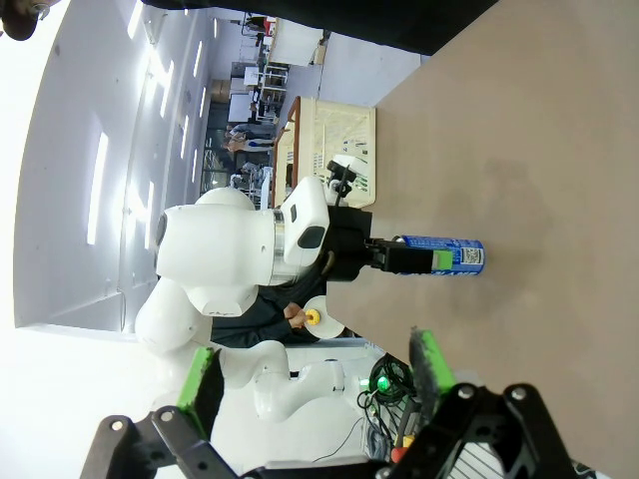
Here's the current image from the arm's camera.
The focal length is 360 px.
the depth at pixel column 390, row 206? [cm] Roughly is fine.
About 78 cm

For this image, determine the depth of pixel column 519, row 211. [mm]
About 410 mm

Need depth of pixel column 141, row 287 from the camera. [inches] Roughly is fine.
About 152 in

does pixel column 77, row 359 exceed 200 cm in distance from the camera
No

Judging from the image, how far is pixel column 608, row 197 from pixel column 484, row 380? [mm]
About 297 mm

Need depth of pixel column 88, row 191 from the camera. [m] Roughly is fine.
About 2.65 m

